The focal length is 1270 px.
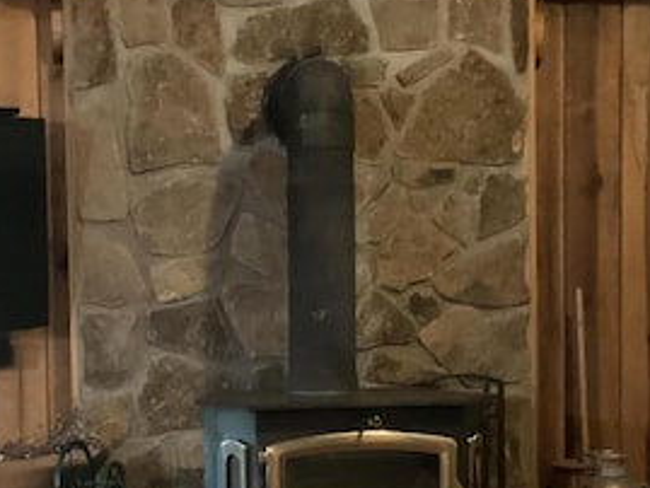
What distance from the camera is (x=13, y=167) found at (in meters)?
3.68

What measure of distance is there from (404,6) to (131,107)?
0.84m

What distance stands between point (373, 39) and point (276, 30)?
0.92 feet

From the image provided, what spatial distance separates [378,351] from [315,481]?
0.62m

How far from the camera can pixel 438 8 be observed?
3.76 metres

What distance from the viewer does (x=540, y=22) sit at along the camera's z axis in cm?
402

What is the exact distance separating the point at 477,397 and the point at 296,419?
19.4 inches

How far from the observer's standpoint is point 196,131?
12.0 ft

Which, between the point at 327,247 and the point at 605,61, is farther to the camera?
the point at 605,61

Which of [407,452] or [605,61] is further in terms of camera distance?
[605,61]

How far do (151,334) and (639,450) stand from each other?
1.62 metres

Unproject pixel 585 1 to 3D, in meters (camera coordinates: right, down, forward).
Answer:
(0.82, -0.76, 4.09)

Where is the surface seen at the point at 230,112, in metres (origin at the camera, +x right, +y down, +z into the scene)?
(-0.27, -0.37, 3.68)

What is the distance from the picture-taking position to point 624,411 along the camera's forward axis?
4.04 m

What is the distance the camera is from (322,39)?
3.72 metres

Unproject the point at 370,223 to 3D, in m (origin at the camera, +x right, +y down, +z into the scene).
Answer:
(0.13, -0.06, 3.70)

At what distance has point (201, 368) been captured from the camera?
3608mm

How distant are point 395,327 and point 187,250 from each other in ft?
2.10

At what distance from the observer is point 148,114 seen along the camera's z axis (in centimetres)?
365

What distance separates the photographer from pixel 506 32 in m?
3.79
